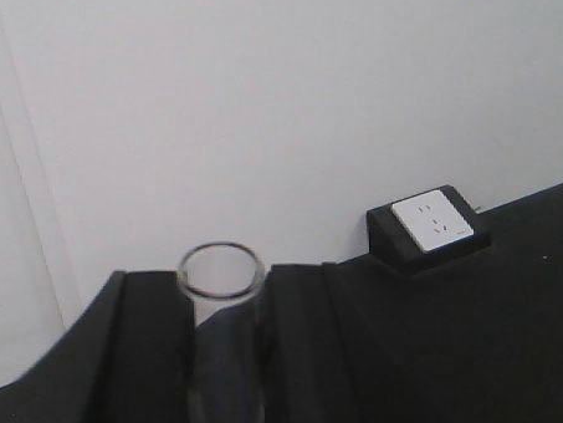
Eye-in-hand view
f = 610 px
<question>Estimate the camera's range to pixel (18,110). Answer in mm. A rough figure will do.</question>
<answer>649</answer>
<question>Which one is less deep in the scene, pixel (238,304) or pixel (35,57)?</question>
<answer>pixel (238,304)</answer>
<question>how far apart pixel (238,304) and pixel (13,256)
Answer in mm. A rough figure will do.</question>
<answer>670</answer>
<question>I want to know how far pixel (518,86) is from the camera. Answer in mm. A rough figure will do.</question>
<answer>963</answer>
